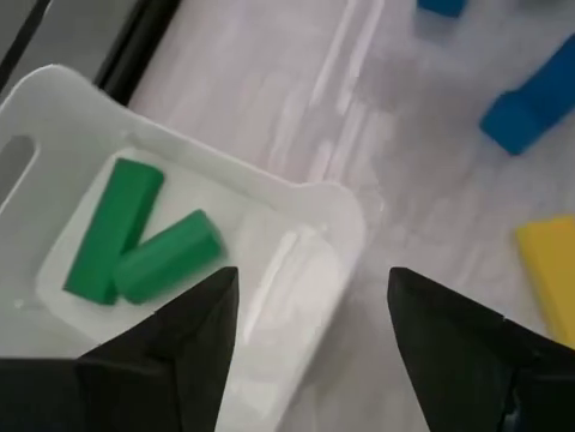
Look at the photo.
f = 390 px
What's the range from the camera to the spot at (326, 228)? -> Around 22.2 cm.
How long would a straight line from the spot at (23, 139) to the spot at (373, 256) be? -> Around 21.5 cm.
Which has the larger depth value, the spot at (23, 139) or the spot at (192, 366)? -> The spot at (23, 139).
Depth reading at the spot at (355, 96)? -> Around 26.0 cm.
